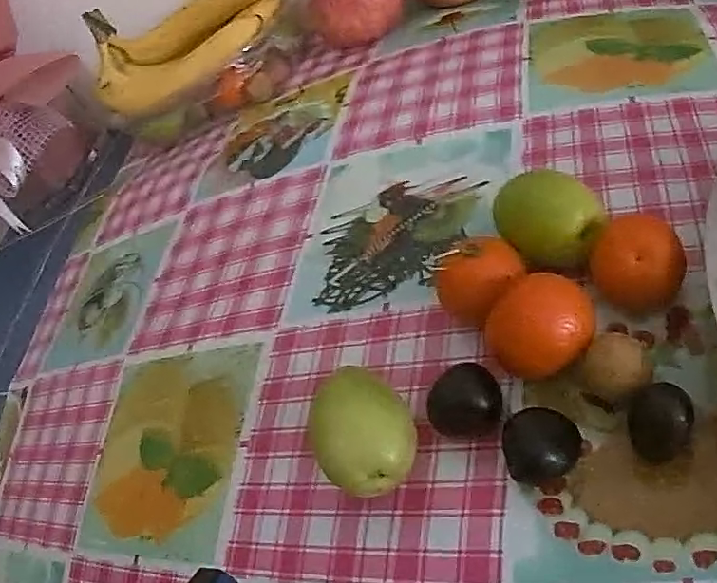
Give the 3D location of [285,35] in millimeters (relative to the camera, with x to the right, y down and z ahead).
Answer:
(-72, -225, 477)

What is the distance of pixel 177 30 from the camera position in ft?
1.602

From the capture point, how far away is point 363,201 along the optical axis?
331 millimetres

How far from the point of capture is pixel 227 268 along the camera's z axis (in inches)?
14.07

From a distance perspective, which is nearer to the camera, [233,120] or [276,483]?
[276,483]

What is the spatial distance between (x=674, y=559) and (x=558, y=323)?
0.288ft

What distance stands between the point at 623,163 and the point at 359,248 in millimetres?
141

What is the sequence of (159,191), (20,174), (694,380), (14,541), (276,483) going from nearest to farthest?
(694,380) → (276,483) → (14,541) → (159,191) → (20,174)

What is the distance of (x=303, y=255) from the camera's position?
0.327 meters

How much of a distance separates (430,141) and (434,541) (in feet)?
0.755

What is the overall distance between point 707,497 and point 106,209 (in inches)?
20.73

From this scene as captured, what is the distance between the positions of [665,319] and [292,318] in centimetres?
18.0

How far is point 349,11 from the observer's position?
448 millimetres

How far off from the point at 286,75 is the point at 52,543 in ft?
1.327

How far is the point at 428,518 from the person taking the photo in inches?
7.78

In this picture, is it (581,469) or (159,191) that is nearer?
(581,469)

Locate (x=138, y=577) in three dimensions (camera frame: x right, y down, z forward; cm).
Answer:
(-11.6, 13.2, 24.9)

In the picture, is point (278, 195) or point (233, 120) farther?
point (233, 120)

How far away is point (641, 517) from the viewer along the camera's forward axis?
0.531ft

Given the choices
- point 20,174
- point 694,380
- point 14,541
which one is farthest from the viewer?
point 20,174

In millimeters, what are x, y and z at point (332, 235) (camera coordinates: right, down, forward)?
(-15, -32, 326)

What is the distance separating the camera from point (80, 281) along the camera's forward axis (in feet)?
1.529

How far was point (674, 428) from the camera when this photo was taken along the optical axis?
157mm
